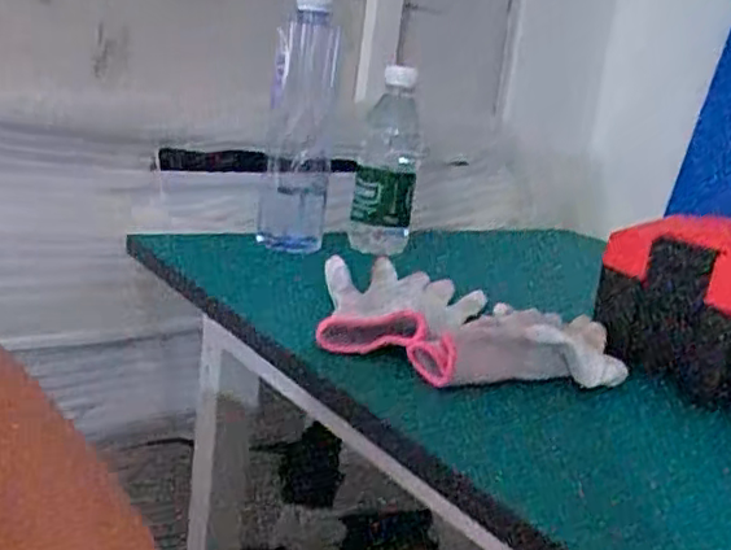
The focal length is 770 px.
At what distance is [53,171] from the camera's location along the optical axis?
0.667 m

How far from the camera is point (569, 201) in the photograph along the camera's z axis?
123.3cm

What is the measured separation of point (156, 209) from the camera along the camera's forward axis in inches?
28.51

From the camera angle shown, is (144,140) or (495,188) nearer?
(144,140)

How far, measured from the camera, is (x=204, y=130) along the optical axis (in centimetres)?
72.8

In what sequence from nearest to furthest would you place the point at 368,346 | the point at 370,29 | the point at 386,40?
the point at 368,346
the point at 370,29
the point at 386,40

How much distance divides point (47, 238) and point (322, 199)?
253 mm

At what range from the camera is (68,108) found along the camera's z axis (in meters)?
0.655

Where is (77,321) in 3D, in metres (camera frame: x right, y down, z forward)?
(-0.267, 0.043, 0.712)

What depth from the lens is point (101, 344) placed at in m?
0.737

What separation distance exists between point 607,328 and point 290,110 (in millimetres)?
375

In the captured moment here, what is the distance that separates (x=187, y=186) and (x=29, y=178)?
0.481 ft

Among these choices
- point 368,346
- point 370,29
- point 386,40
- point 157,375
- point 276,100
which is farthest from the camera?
point 386,40

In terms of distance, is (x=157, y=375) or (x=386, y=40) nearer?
(x=157, y=375)

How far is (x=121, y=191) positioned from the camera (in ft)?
2.347

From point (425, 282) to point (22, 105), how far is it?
1.185 feet

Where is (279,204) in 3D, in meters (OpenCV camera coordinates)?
(-0.085, -0.069, 0.754)

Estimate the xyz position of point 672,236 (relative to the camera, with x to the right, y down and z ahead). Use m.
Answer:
(0.190, -0.024, 0.477)

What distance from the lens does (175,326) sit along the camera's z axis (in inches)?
29.57

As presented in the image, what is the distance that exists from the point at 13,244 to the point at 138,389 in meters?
0.203

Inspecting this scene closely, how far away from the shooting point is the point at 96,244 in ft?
2.271

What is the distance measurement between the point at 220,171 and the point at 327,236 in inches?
4.93

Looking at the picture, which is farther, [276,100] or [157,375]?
[157,375]
